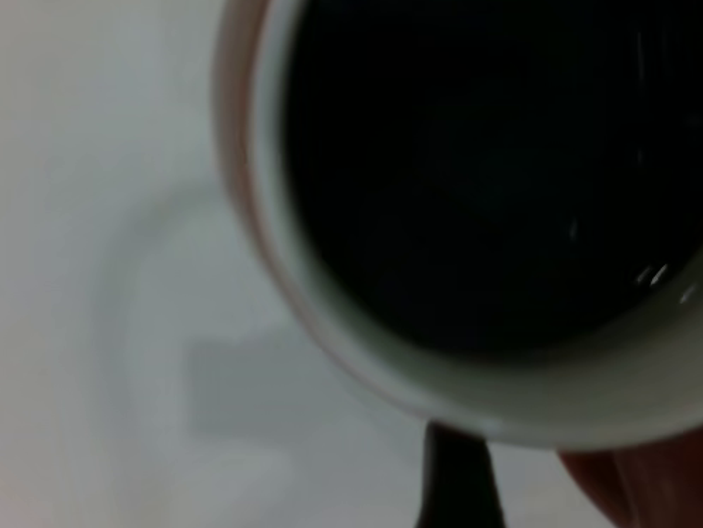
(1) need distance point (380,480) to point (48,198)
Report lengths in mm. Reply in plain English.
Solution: approx 107 mm
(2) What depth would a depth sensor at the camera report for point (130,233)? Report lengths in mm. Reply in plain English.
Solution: Around 198 mm.
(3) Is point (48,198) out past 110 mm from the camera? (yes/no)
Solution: Yes.
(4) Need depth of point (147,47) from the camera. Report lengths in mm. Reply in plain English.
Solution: 190 mm.
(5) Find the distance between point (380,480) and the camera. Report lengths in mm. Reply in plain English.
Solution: It's 220 mm away.
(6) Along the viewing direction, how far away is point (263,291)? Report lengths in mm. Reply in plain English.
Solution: Approximately 205 mm.
